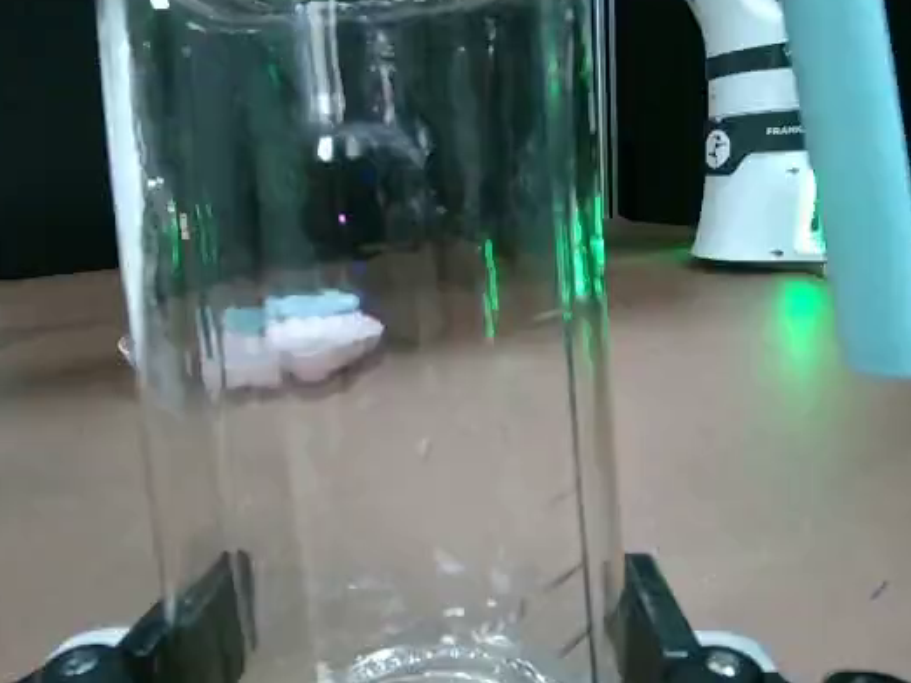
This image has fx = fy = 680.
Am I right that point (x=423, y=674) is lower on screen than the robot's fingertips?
Yes.
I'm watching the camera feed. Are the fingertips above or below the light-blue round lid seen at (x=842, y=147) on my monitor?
The fingertips appear below the light-blue round lid seen at (x=842, y=147) in the shot.
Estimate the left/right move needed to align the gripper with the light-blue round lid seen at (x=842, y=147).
Something like 7.0 centimeters right.
